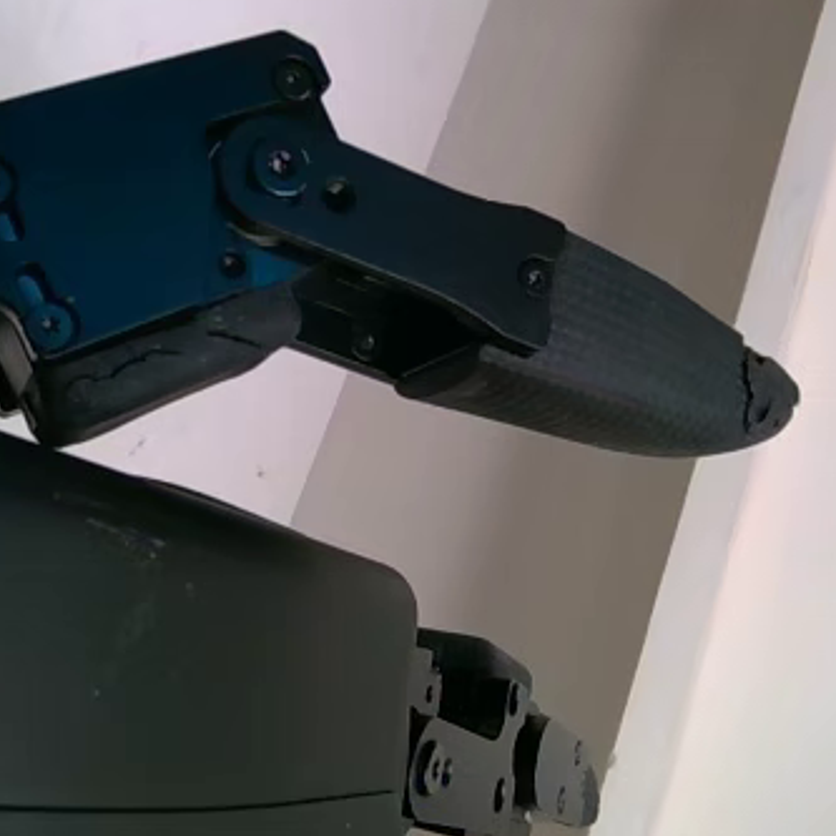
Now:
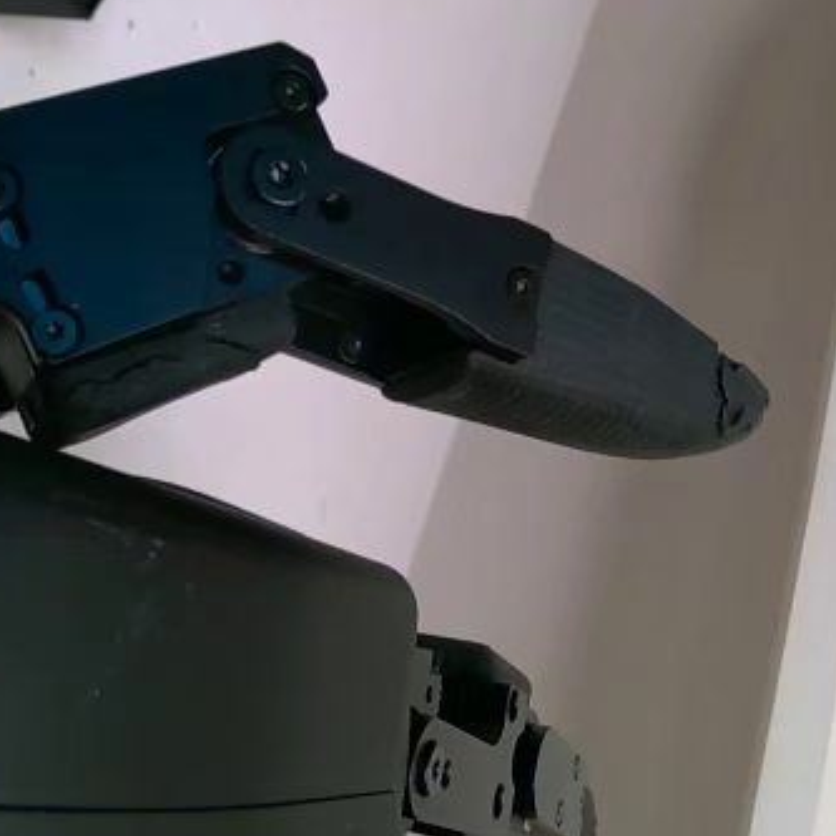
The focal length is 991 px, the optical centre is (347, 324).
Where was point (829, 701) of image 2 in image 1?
[728, 495]
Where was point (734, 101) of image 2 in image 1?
out of view
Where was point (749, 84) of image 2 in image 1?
out of view
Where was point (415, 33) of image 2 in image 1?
out of view
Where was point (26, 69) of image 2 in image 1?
out of view
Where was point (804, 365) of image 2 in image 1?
[745, 190]
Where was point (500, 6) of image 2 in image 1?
out of view
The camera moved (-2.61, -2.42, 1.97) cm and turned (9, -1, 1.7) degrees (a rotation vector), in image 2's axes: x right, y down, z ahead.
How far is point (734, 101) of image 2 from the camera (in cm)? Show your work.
Same point in image 1: out of view, so can't triangulate
Depth ≈ 82.6 cm
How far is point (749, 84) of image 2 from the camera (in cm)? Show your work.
Same point in image 1: out of view, so can't triangulate
Depth ≈ 82.9 cm
